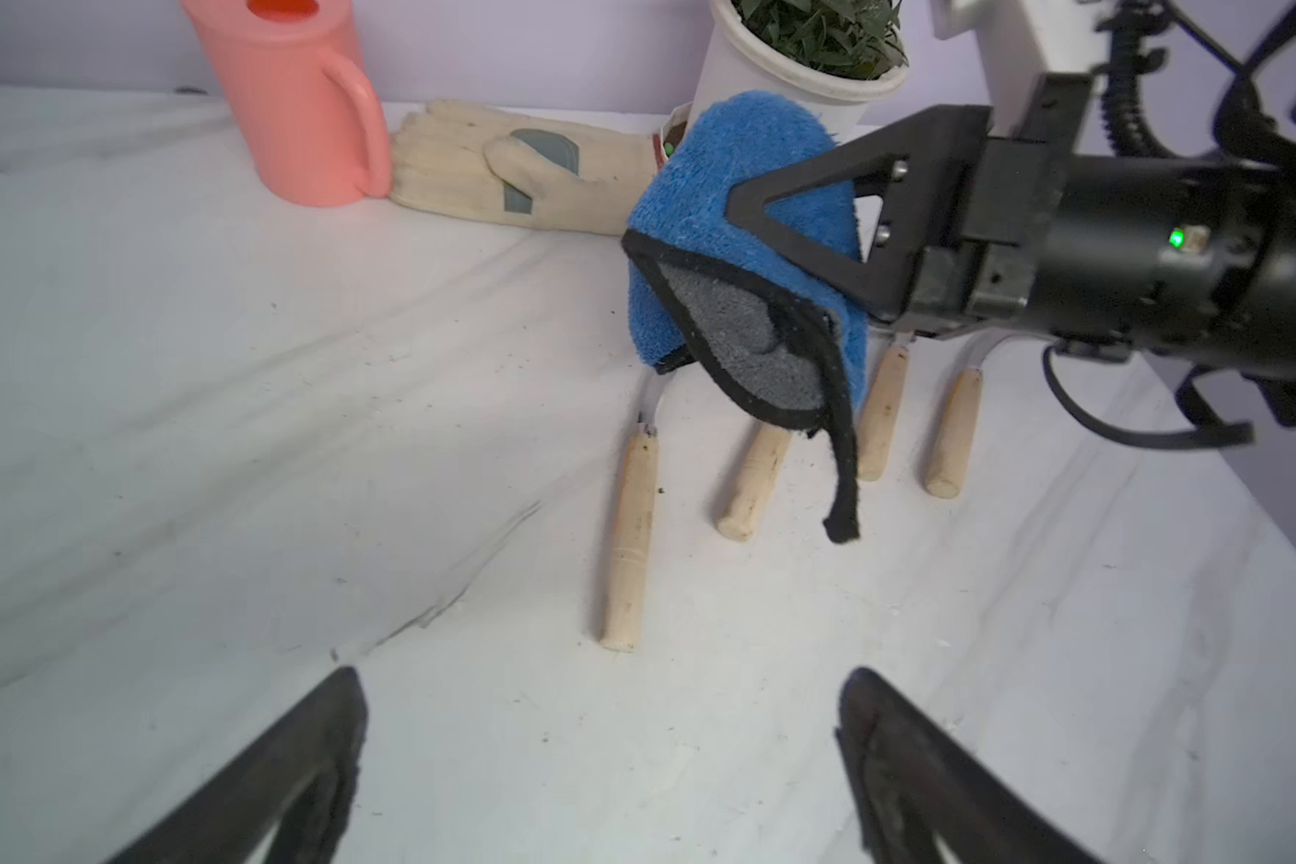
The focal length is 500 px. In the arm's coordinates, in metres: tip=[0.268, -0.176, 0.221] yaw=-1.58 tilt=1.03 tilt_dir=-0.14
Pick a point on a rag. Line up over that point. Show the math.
Rag: pixel (714, 208)
Going straight down, the gripper lands at: (534, 726)
Error right in the image: about 0.047 m
Error up in the image: about 0.172 m
Image right, in the arm's axes = (cos(yaw), sin(yaw)) = (cos(-1.58), sin(-1.58)) = (-0.009, -1.000)
Image up, in the arm's axes = (-sin(yaw), cos(yaw)) = (1.000, -0.009)
Move = error right * image right + error up * image up = 0.047 * (-0.009, -1.000) + 0.172 * (1.000, -0.009) = (0.172, -0.049) m
Target = tip + move = (0.268, -0.176) + (0.172, -0.049) = (0.440, -0.225) m
Distance to move = sqrt(0.172^2 + (-0.049)^2) = 0.179 m
Lined up before the move (within 0.02 m)? 0.179 >= 0.02, so no
